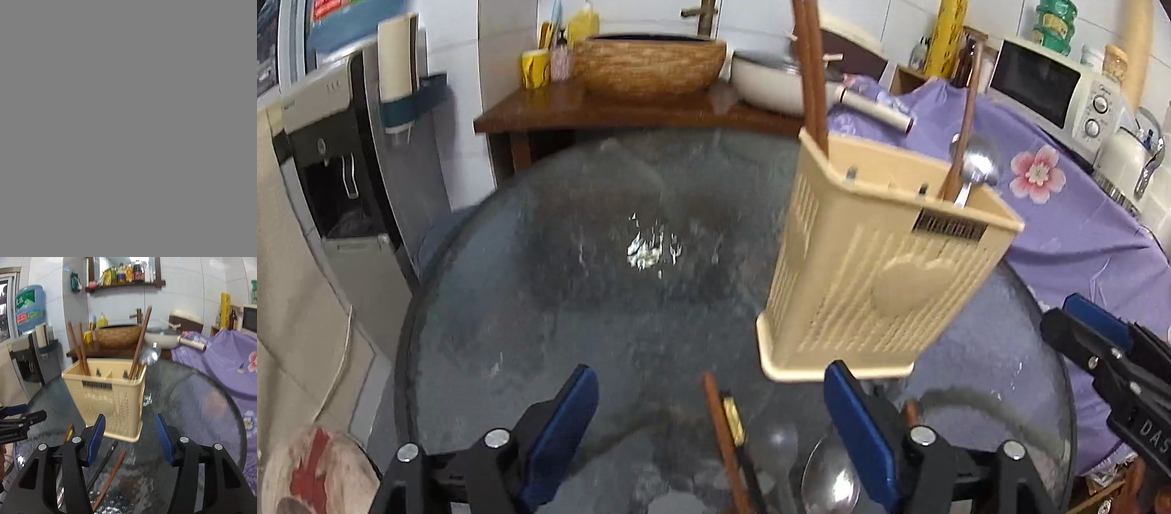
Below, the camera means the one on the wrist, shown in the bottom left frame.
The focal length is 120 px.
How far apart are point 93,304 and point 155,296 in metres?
0.632

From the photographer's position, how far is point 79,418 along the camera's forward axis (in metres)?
0.315

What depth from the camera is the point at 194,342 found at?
63.1 centimetres

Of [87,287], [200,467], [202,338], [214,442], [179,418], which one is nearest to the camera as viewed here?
[200,467]

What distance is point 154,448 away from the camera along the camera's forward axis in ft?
0.763

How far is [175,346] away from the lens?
0.741 m

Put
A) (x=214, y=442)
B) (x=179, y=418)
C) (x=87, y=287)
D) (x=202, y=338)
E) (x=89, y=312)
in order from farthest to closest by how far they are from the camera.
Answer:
(x=89, y=312)
(x=87, y=287)
(x=202, y=338)
(x=179, y=418)
(x=214, y=442)

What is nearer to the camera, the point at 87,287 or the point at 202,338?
the point at 202,338

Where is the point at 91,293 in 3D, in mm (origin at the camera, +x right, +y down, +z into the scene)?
(-392, -952, 961)

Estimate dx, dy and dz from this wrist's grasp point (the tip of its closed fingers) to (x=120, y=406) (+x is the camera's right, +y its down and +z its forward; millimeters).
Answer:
(-14, -3, 62)

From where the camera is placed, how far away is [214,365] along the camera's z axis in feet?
1.840

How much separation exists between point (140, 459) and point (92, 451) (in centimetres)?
18.3

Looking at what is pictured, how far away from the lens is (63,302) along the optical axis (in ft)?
2.276

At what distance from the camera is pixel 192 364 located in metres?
0.671

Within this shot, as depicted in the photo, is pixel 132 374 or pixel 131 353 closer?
pixel 132 374

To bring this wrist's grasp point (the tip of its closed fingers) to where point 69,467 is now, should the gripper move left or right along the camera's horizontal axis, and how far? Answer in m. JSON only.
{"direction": "left", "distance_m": 0.035}

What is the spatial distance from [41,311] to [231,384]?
1.396 m

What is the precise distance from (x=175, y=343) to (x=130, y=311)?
613 mm

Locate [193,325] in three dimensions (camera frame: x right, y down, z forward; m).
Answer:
(0.509, -0.475, 0.778)

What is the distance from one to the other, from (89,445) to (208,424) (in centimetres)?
31.2

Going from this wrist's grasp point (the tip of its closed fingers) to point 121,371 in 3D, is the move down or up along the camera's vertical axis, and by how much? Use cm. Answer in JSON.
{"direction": "up", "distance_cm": 6.4}

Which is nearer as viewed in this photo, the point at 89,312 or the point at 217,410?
the point at 217,410

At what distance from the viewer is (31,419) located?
0.135 meters

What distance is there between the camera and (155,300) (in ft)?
3.030

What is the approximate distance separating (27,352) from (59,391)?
609mm

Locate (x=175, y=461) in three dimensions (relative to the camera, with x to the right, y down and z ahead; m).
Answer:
(0.029, 0.048, 0.061)

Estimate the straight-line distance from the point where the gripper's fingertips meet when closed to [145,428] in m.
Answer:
0.170
